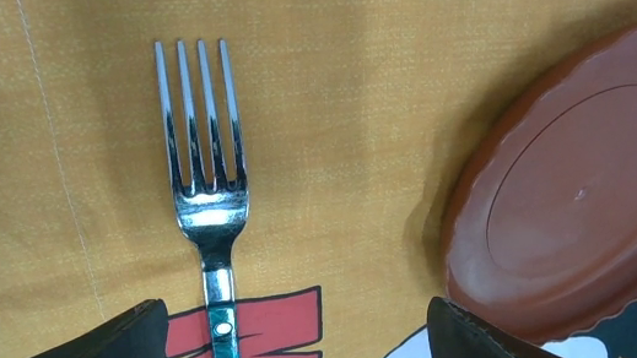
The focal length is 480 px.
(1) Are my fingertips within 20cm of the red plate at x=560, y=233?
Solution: yes
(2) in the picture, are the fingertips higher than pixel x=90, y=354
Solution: yes
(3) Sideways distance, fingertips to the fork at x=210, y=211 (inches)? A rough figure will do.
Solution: left by 1
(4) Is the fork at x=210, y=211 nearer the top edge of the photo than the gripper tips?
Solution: yes
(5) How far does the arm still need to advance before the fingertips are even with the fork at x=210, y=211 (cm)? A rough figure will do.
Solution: 3
